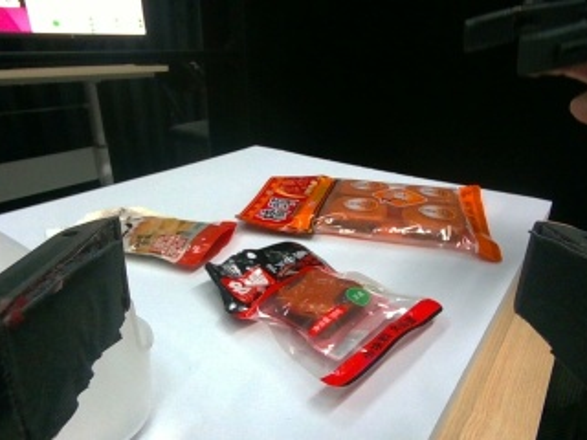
Question: Estimate how far the snack pack at pixel (318,303) lies from point (195,224) in the physical scene. Round it.
Answer: 18 cm

Question: Depth reading at the snack pack at pixel (318,303)? Round it.
Answer: 27 cm

Question: what is distance of point (204,341) to the camera
Round it.
Answer: 27 cm

Question: Which is farther from the spot the photo was taken from, point (145,363) or point (466,171)?
Answer: point (466,171)

